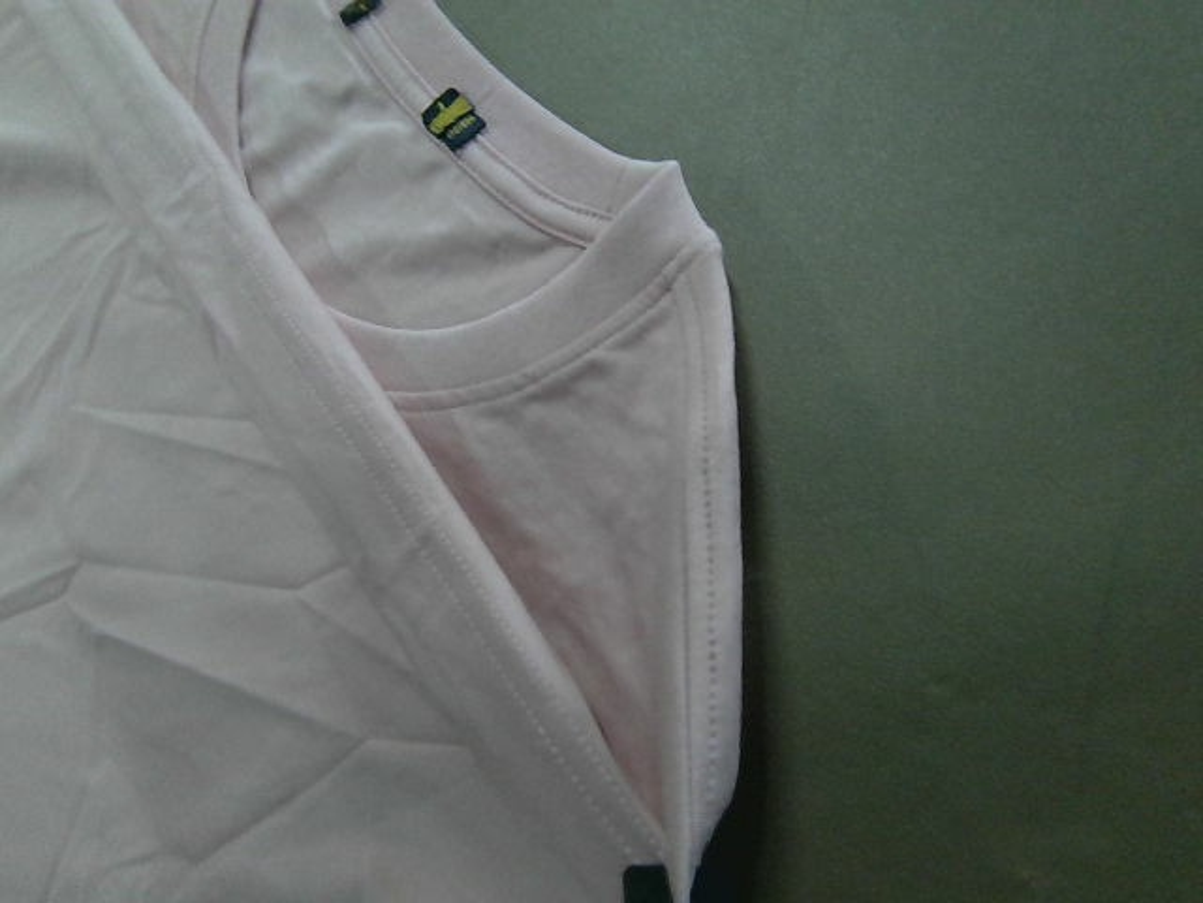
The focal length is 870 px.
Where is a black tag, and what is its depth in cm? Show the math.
Pixel: (453, 121)
Edges: (437, 136), (469, 104)
Apparent size = sqrt((469 - 437)^2 + (136 - 104)^2) = 45 px
Physical size ≈ 1.2 cm
Distance = focal length * physical size / apparent size = 870 * 1.2 / 45 = 23.2 cm
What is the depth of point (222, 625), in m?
0.221
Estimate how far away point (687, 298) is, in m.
0.195
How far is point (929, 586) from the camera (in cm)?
16.9
